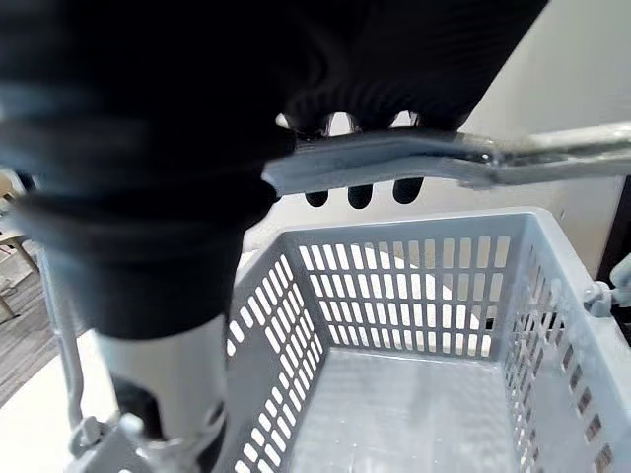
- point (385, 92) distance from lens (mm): 76
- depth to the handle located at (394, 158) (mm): 85
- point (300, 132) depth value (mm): 96
